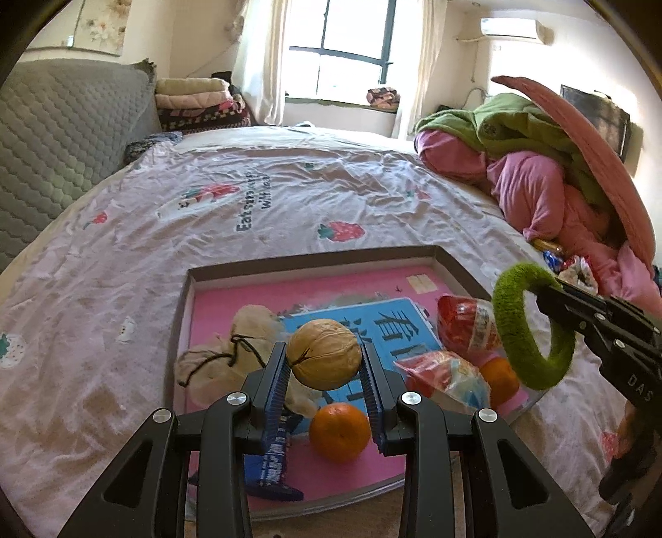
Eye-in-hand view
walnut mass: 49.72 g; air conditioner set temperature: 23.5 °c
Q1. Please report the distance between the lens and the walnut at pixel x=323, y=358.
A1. 9.8 cm

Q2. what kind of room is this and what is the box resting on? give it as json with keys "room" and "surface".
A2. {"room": "bedroom", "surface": "bed"}

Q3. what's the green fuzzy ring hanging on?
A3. it's hanging on the black gripper at the right side of the picture.

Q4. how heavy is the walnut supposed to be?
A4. 49.72 g

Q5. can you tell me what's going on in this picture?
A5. a black gripper holds a walnut over a shallow pink-lined box of small items on a bed, while a second gripper on the right holds a fuzzy green ring.

